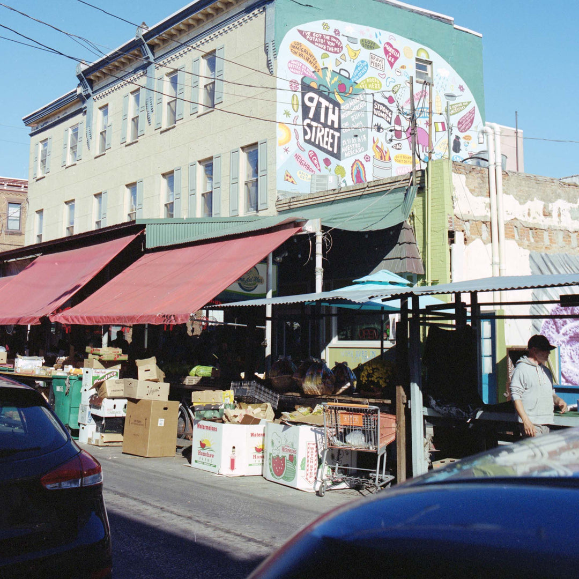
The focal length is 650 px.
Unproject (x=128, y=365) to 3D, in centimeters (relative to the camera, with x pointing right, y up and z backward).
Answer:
(-356, -168, -1444)

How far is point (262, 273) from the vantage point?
16.2m

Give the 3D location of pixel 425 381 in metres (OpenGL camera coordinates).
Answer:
(1.93, -1.30, -9.24)

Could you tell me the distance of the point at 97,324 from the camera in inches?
512

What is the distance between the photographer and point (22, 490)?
12.6ft

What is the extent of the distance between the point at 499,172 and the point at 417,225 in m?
2.26

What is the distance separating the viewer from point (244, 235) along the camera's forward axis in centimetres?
1418

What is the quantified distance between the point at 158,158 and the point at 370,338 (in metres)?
11.1

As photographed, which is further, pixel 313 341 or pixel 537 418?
pixel 313 341

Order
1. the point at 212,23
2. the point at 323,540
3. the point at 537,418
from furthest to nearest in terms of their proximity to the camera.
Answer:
the point at 212,23 → the point at 537,418 → the point at 323,540

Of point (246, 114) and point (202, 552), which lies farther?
point (246, 114)

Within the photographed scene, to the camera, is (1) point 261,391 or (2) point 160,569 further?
(1) point 261,391

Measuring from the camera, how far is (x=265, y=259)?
1570cm

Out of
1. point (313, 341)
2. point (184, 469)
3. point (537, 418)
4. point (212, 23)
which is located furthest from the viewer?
point (212, 23)

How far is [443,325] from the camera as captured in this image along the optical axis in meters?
9.70

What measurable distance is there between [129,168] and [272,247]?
1372 cm

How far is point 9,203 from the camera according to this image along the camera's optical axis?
148ft

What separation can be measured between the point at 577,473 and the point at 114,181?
25084 mm

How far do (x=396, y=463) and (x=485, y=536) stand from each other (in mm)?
7678

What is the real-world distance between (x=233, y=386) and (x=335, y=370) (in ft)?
6.10

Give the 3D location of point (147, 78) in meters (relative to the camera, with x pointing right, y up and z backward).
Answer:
(-5.14, 7.62, -23.58)

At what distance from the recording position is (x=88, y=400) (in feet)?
41.4

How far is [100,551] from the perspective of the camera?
4055 millimetres
